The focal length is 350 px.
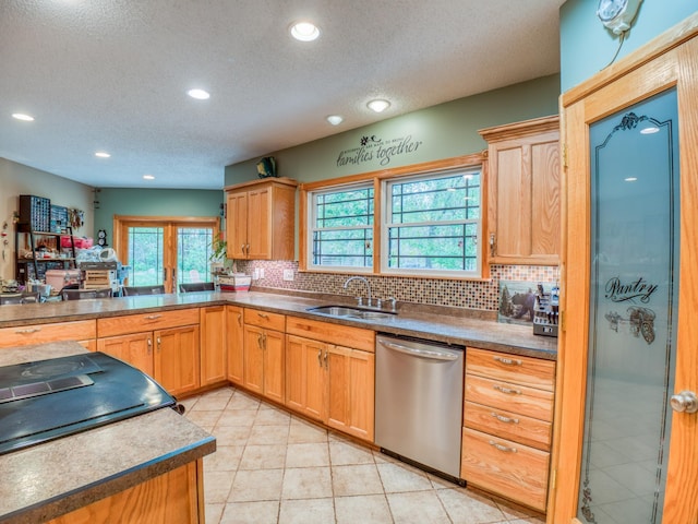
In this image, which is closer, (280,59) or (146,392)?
(146,392)

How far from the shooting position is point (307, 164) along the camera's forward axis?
3.82 meters

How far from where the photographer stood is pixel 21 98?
279 centimetres

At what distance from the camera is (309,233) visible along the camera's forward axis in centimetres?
385

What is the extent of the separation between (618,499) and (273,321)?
2.45 metres

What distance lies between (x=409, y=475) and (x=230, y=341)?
2080 mm

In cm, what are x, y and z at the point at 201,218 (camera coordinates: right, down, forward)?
(-281, -82, 674)

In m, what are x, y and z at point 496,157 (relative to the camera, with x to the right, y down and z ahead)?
(0.94, -0.66, 2.26)

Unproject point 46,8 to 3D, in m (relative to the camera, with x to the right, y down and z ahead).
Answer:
(-1.50, -1.25, 1.75)

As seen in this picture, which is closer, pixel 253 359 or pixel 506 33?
pixel 506 33

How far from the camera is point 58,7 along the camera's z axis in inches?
68.7

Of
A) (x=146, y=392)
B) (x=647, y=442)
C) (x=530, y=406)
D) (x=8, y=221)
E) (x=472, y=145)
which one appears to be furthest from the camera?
(x=8, y=221)

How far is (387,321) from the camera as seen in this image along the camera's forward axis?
8.16ft

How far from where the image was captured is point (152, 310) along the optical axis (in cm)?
301

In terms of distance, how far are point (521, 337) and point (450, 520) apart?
3.41 feet

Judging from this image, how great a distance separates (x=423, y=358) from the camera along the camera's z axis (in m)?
2.18

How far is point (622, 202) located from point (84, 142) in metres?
4.89

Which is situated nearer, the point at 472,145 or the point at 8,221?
the point at 472,145

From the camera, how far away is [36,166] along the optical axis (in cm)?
507

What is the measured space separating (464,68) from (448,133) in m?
0.57

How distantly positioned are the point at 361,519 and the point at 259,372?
165cm

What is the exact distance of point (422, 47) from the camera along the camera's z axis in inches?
81.6

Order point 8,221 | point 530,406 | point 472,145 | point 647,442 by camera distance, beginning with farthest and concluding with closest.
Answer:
point 8,221 > point 472,145 > point 530,406 > point 647,442
